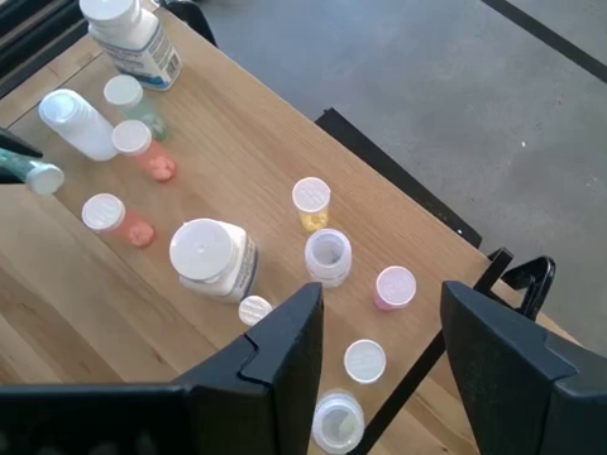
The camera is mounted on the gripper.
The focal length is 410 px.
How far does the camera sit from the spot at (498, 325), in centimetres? 7
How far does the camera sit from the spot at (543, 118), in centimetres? 146
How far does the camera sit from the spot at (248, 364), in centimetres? 6
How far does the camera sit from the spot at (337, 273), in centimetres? 29
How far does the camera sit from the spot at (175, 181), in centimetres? 37
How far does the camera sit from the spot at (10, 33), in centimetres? 61
